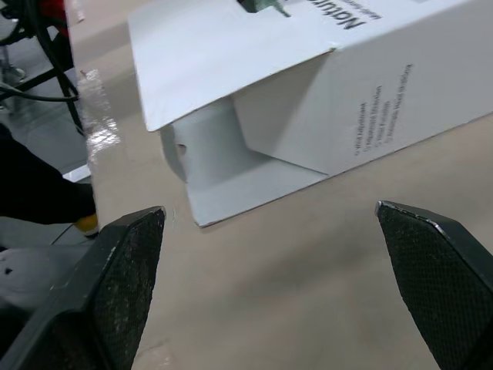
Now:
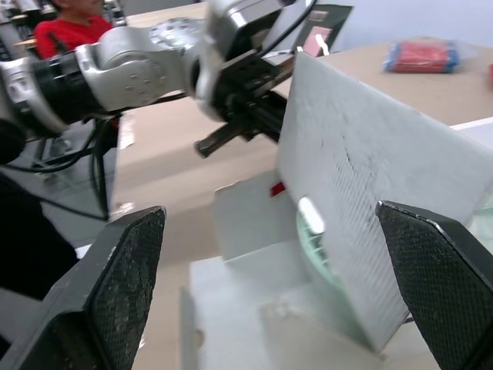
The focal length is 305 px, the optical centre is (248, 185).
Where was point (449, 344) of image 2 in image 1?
on the gripper
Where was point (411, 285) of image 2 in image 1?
on the gripper
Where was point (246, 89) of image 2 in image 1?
out of view
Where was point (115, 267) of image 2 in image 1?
on the gripper
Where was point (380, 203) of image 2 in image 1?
on the gripper
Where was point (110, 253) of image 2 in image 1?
on the gripper
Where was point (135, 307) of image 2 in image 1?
on the gripper
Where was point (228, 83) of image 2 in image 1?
out of view
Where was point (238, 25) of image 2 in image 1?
out of view
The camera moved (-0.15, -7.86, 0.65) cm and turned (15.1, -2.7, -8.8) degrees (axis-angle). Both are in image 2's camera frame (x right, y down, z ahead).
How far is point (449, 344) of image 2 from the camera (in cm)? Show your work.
In image 1: it moves with the camera, so can't triangulate
Depth ~ 6.8 cm
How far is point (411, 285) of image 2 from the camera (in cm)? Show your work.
In image 1: it moves with the camera, so can't triangulate
Depth ~ 8.1 cm
